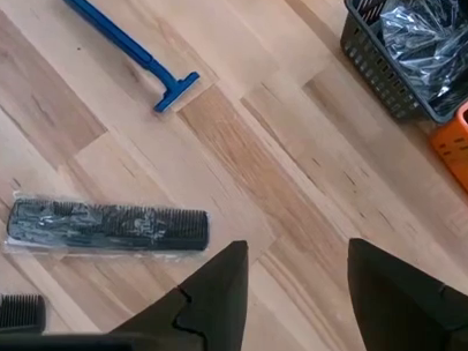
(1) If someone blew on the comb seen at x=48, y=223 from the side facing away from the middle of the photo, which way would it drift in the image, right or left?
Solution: right
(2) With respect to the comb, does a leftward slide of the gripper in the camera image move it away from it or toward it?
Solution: toward it
